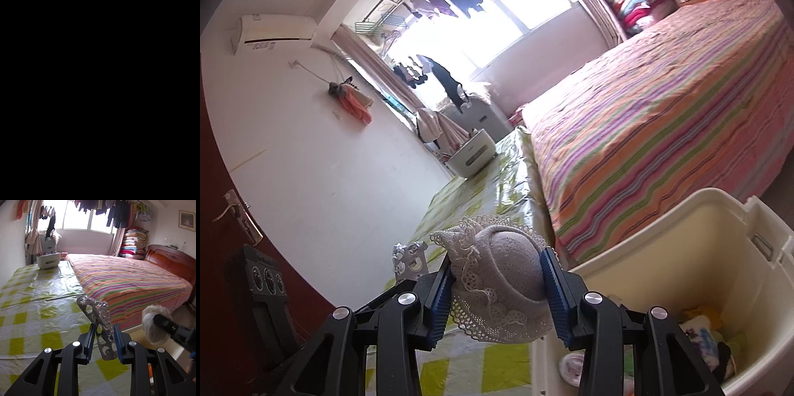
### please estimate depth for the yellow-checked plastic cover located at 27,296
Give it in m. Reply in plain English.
About 0.339 meters from the camera.

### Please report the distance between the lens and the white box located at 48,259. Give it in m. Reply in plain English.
Its depth is about 0.622 meters.

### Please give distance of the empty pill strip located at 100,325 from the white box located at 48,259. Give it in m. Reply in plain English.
They're about 0.723 meters apart.

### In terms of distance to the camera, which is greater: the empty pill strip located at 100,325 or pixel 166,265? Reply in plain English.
That's pixel 166,265.

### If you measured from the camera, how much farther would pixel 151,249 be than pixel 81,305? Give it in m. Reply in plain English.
It's 1.910 meters farther away.

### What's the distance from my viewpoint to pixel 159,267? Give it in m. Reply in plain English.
The depth is 1.756 meters.

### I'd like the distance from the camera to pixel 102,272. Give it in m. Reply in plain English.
I'd say 0.642 meters.

